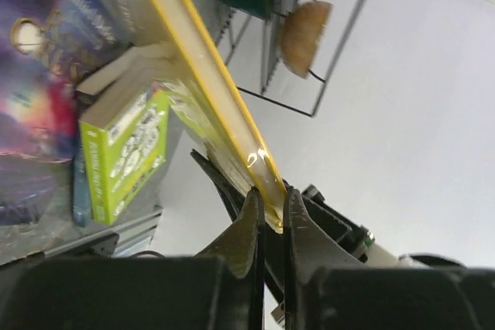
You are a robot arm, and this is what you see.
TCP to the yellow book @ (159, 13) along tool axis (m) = 0.018
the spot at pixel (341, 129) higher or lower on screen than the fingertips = higher
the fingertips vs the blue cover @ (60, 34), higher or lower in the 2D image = lower
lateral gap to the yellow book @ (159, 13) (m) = left: 0.035
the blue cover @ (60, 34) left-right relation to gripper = left
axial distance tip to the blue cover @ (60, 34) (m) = 0.169
